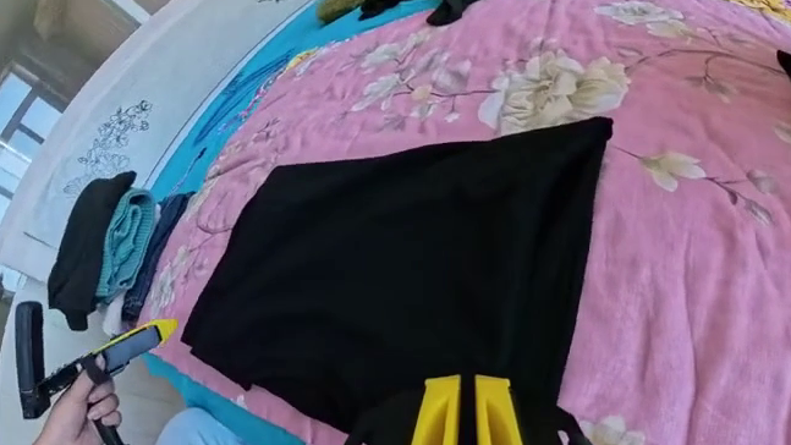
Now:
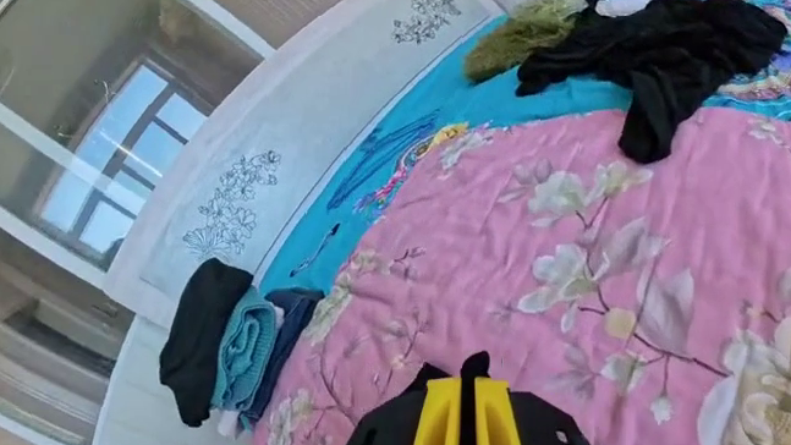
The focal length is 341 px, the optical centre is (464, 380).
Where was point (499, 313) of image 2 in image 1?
[338, 118]
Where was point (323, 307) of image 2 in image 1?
[195, 196]
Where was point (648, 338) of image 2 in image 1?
[441, 92]
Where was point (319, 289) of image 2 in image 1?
[190, 191]
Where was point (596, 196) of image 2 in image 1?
[408, 48]
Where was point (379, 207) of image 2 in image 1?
[242, 120]
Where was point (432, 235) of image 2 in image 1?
[287, 108]
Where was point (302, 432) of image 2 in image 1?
[182, 275]
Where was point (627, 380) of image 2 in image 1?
[427, 113]
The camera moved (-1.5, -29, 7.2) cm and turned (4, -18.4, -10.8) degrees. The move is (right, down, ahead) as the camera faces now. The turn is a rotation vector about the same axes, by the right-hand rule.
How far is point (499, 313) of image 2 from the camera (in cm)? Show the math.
Same point in image 1: (338, 118)
Lens distortion: too large to triangulate
Depth by eye: about 37.4 cm
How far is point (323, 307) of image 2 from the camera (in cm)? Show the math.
Same point in image 1: (195, 196)
Lens distortion: too large to triangulate
Depth by eye: about 63.6 cm
